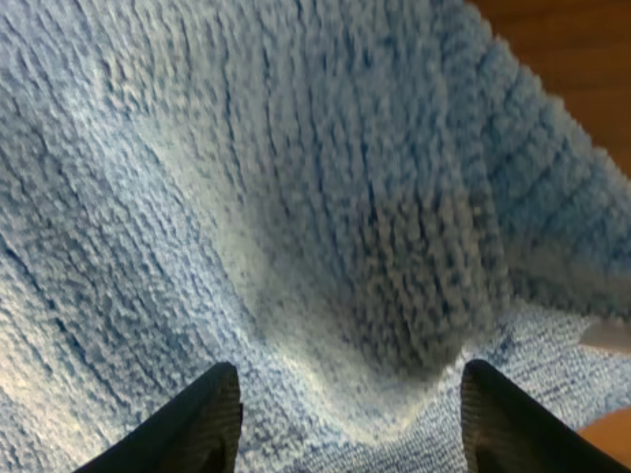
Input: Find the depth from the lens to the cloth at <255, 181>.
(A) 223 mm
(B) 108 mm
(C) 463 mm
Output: B
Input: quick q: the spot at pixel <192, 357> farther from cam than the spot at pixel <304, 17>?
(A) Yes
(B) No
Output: A
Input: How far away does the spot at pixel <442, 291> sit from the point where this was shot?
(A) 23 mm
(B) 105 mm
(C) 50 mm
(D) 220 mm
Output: B
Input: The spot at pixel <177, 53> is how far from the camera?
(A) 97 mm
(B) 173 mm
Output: A
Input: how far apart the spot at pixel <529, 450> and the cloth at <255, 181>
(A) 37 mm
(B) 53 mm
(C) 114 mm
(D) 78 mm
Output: D
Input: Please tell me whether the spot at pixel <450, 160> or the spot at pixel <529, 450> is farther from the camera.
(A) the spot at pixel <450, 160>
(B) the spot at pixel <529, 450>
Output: A
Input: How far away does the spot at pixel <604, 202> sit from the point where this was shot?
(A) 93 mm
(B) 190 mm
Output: A
